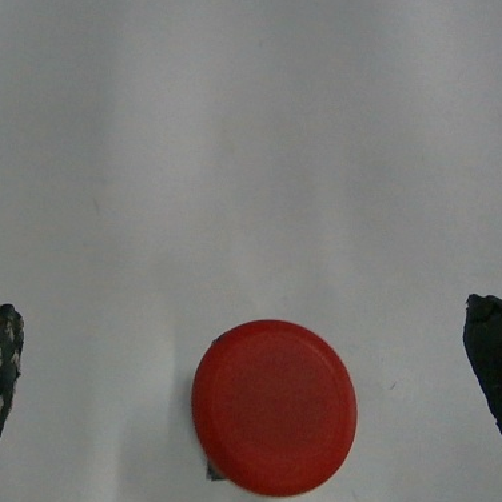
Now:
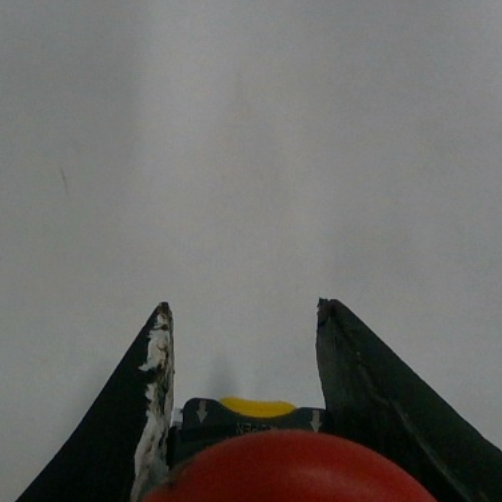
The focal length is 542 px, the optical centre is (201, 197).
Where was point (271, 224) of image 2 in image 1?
[269, 216]
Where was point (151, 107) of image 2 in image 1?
[180, 140]
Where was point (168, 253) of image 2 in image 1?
[200, 238]
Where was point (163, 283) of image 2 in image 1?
[199, 258]
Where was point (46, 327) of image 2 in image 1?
[123, 291]
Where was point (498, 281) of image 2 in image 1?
[426, 245]
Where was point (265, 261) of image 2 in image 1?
[265, 240]
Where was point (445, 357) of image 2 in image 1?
[389, 295]
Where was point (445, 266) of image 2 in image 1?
[388, 237]
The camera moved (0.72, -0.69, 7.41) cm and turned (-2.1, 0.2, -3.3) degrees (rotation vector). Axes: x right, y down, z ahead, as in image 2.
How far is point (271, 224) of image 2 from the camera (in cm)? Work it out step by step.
In image 1: (269, 216)
Lens distortion: small
Corrected for the turn = (269, 216) rotated by (2.1, -0.2, 3.3) degrees = (266, 200)
Disparity in y = 200 - 224 = -24 px
Pixels from centre = 200 - 197 = 3 px
Depth = (focal length * move down - pixels from centre * move ahead) / disparity = (542 * (-0.69) - 3 * 7.41) / (-24) = (-373.98 - 22.23) / (-24) = -396.21 / (-24) = 16.5 cm
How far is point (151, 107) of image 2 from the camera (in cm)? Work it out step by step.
In image 1: (180, 140)
Lens distortion: small
Corrected for the turn = (180, 140) rotated by (2.1, -0.2, 3.3) degrees = (182, 119)
Disparity in x = 182 - 151 = 31 px
Pixels from centre = 182 - 201 = -19 px
Depth = (focal length * move right - pixels from centre * move ahead) / disparity = (542 * 0.72 - (-19) * 7.41) / 31 = (390.24 - (-140.79)) / 31 = 531.03 / 31 = 17.1 cm
